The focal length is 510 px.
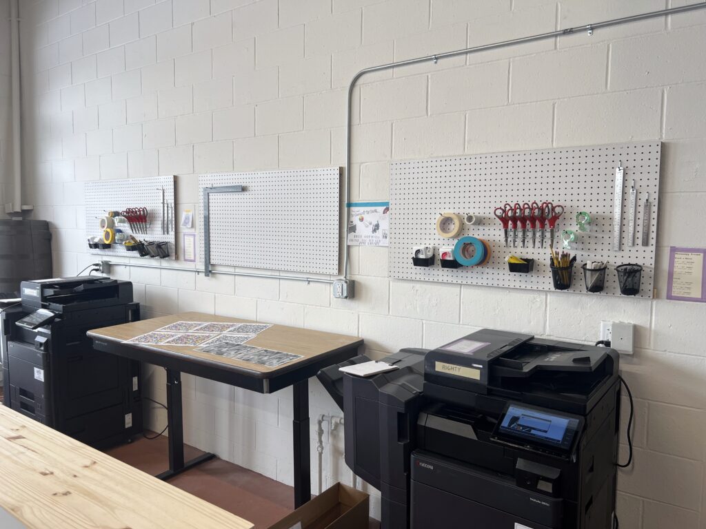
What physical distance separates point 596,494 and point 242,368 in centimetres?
129

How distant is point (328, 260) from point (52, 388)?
1834 mm

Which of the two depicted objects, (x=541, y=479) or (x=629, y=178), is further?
(x=629, y=178)

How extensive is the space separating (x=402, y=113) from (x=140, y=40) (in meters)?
2.12

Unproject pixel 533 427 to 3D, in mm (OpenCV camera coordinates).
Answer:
(483, 435, 1356)

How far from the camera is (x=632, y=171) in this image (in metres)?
1.77

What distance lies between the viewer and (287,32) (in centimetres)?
266

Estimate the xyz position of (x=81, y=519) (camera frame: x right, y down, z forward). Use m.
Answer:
(-0.56, 0.52, 1.04)

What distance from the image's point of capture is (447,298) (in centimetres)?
222

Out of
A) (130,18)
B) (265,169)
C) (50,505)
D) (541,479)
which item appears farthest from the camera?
(130,18)

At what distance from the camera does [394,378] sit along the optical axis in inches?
70.2

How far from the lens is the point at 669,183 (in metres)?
1.73

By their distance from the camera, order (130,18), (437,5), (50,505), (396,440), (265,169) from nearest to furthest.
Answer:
(50,505) < (396,440) < (437,5) < (265,169) < (130,18)

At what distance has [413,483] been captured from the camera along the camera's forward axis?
1.57 meters

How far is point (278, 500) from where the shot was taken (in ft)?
8.82

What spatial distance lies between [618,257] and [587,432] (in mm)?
710

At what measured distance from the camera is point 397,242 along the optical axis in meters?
2.33

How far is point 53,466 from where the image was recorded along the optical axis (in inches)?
49.9

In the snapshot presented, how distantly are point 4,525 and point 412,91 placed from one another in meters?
2.04

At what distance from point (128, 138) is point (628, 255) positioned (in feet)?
10.4

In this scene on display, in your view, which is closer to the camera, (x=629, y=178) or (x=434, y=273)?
(x=629, y=178)

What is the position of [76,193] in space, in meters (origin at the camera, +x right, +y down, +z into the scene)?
(-2.15, -0.56, 3.96)

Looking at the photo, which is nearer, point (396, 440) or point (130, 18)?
point (396, 440)
